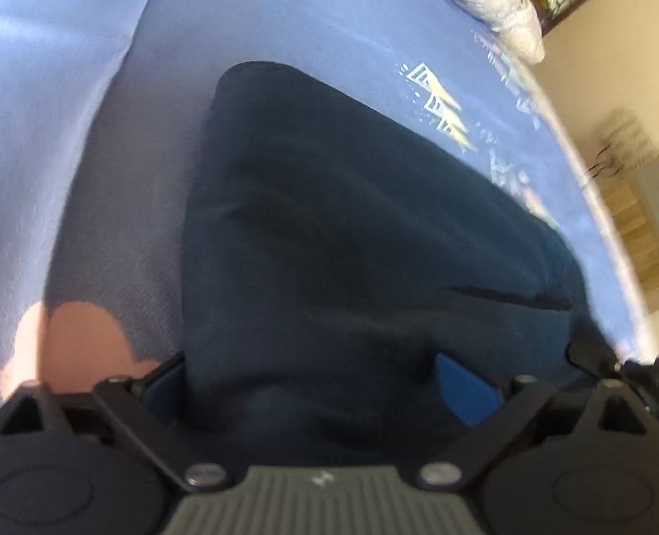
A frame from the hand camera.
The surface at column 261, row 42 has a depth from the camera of 26.5 cm.
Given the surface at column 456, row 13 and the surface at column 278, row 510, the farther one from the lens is the surface at column 456, row 13.
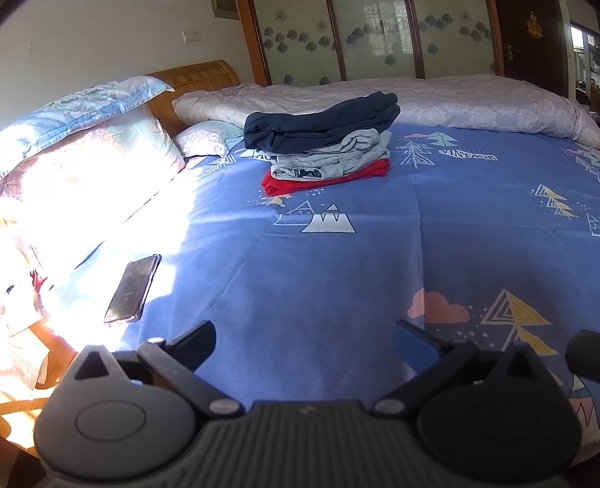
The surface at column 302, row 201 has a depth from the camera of 52.8 cm.
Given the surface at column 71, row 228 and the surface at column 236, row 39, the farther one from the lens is the surface at column 236, row 39.
